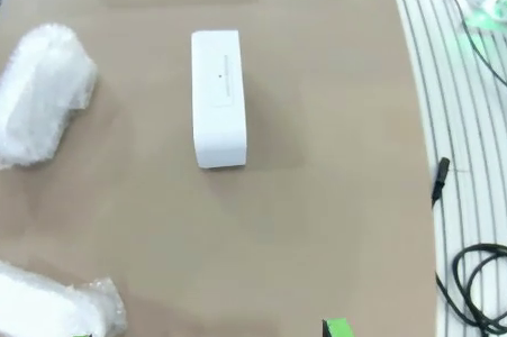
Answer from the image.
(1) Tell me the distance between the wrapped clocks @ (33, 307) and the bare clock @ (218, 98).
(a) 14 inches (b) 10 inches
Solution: (b)
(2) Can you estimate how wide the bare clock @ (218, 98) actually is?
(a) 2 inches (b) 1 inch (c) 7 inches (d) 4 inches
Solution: (a)
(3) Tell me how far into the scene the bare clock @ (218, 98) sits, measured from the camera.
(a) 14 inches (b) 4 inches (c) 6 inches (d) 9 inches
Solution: (a)
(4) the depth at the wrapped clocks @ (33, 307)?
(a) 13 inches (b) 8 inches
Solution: (a)
